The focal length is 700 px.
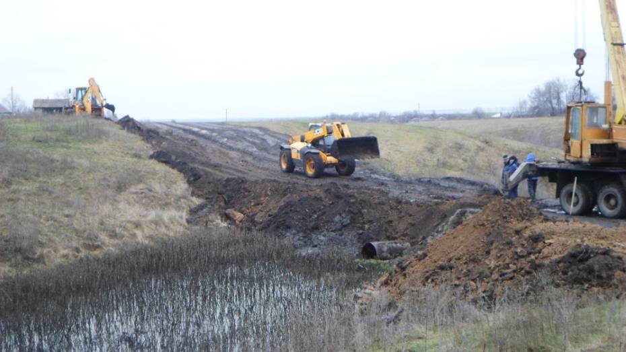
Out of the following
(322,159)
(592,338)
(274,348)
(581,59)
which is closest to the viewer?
(592,338)

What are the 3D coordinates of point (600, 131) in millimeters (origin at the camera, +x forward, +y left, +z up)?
(16984, -7021, 1084)

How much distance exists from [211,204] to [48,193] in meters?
5.53

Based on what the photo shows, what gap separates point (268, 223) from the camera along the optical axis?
21.1 m

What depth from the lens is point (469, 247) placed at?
12805 millimetres

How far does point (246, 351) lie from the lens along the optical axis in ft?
32.7

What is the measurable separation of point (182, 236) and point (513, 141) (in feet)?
130

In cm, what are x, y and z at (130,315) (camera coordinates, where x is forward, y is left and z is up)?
(1270, 333, -254)

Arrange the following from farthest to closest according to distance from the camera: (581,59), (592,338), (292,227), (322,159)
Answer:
1. (322,159)
2. (292,227)
3. (581,59)
4. (592,338)

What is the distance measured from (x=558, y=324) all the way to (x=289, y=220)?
42.4 feet

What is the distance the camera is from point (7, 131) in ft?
103

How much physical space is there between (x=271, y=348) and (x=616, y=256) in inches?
206

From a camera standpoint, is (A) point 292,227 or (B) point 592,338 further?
(A) point 292,227

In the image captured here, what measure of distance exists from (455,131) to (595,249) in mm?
46063

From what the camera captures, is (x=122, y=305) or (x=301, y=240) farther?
(x=301, y=240)

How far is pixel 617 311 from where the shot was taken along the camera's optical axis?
8.61 metres

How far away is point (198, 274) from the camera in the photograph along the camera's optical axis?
15.6m

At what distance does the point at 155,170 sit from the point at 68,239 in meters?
8.66

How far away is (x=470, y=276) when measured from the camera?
11.7 metres

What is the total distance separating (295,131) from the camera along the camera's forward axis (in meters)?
51.4

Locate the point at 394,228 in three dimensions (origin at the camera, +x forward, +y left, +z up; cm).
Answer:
(1880, -219, -142)

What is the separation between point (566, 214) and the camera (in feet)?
59.0

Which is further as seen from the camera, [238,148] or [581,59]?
[238,148]
